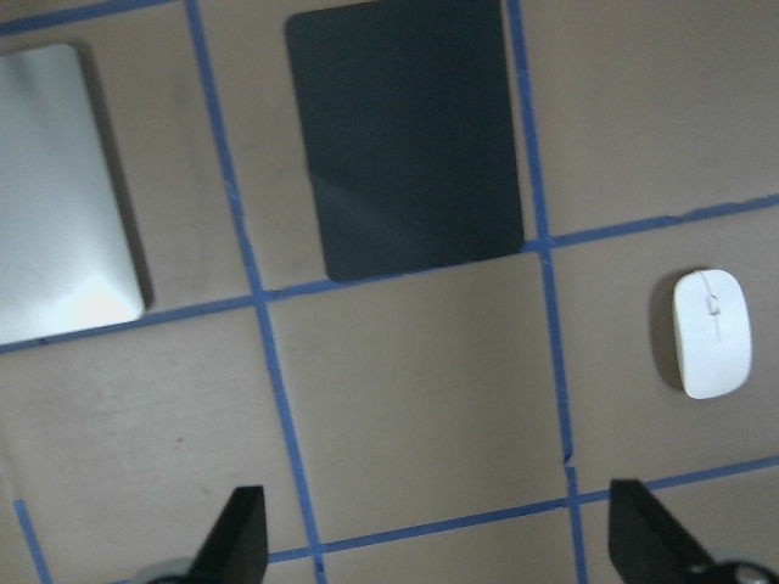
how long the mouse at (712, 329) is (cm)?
Approximately 10.7 centimetres
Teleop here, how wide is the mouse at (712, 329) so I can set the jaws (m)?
Approximately 0.063 metres
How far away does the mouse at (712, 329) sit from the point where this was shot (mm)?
Approximately 463 millimetres
